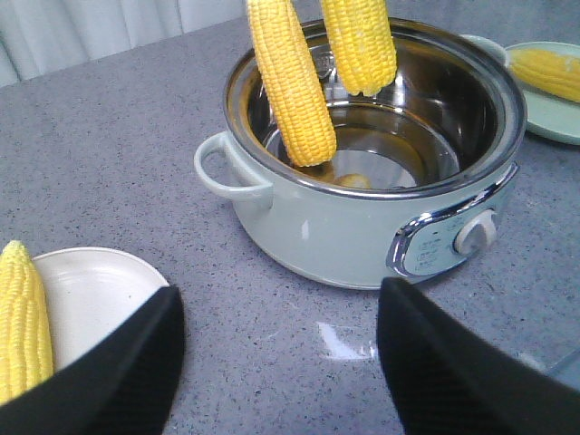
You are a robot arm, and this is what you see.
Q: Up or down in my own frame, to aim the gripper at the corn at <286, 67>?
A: up
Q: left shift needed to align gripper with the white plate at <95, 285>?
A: yes
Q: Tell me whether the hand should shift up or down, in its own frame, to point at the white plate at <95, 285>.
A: down
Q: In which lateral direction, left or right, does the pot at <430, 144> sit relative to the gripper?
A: right
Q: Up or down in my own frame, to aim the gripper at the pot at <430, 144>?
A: down
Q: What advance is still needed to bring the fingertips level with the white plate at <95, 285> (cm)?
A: 23.8 cm
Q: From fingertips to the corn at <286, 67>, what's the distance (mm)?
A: 277 mm
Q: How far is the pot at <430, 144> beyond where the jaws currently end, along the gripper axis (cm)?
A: 31.6 cm
